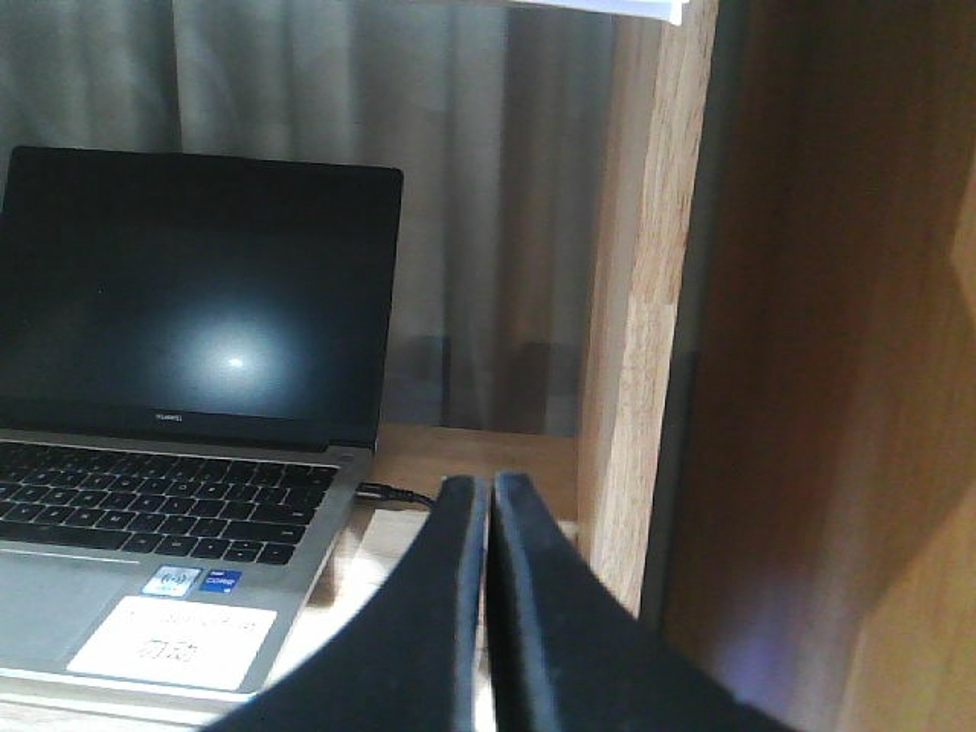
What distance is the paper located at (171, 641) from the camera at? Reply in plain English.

The paper located at (171, 641) sits 35.4 centimeters from the camera.

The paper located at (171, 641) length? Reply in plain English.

The physical length of the paper located at (171, 641) comes to roughly 7.9 centimeters.

